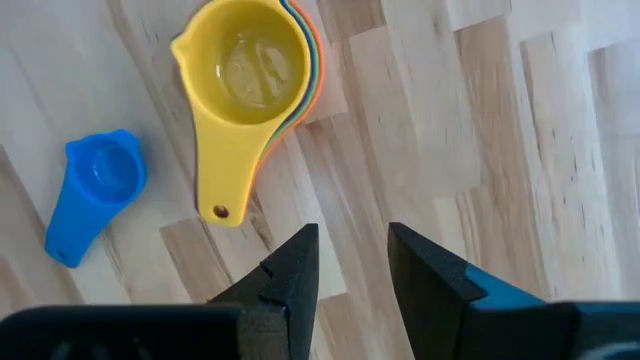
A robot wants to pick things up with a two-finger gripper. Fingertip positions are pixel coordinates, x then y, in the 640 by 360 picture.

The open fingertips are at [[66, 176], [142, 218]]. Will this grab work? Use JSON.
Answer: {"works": true}

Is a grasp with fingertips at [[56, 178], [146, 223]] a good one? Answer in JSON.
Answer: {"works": true}

